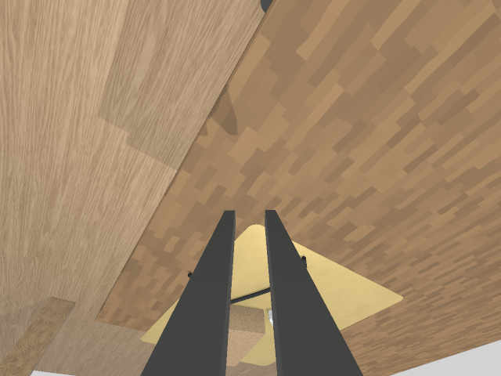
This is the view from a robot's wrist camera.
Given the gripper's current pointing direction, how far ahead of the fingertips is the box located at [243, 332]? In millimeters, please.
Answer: About 44 mm.
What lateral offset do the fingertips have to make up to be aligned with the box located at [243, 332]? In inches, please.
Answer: 0.4 in left.
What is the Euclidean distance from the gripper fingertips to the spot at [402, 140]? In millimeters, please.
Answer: About 179 mm.
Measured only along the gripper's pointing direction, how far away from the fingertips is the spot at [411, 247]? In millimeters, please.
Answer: About 92 mm.
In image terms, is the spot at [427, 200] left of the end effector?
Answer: No.
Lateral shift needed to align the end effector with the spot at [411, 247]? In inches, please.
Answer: 9.3 in right.
